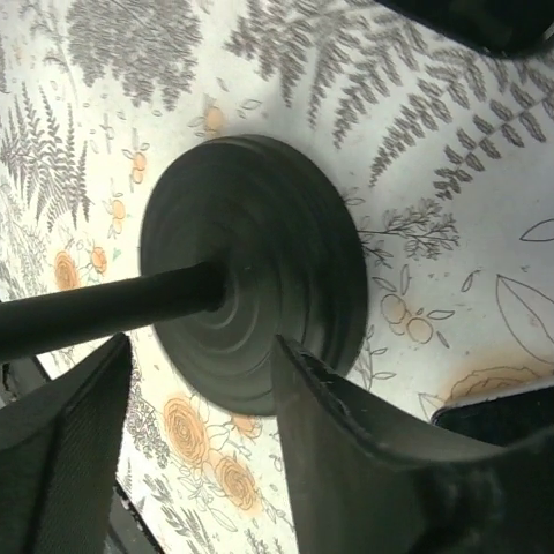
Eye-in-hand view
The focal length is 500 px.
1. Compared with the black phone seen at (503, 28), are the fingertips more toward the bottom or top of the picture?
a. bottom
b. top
a
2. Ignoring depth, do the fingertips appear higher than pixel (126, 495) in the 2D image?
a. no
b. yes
b
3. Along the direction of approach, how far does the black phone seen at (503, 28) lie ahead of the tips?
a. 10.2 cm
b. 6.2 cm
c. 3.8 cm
c
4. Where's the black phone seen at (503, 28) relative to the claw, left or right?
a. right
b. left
a
